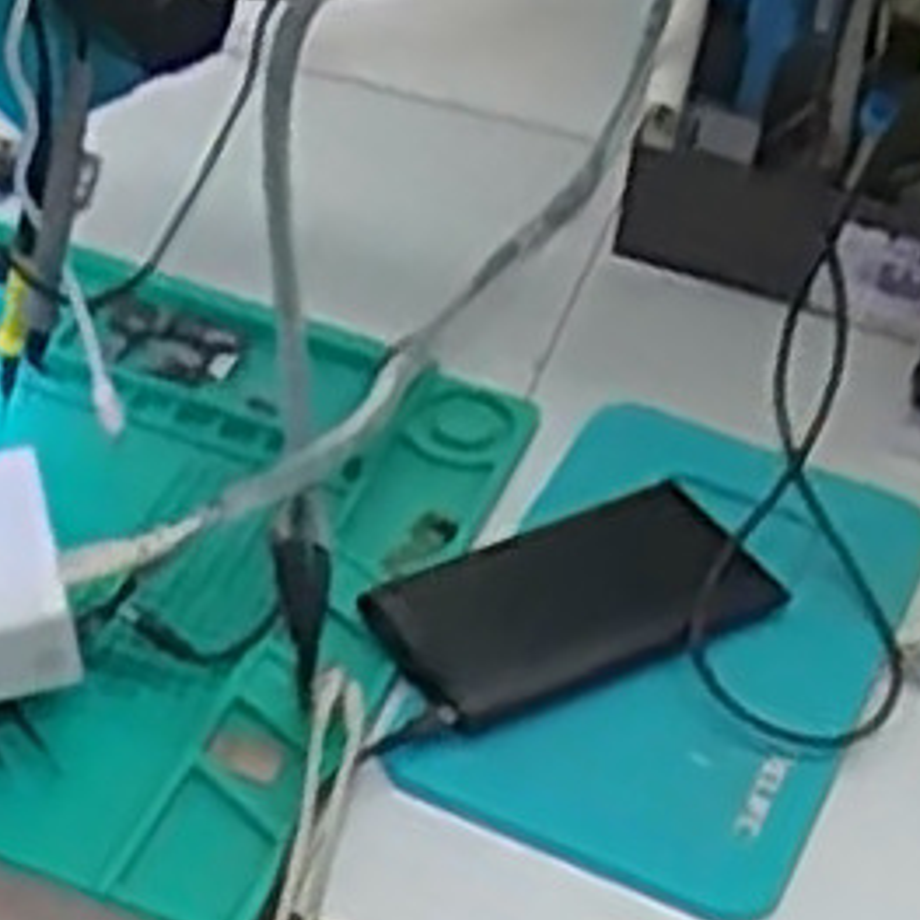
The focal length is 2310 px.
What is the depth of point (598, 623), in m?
0.804
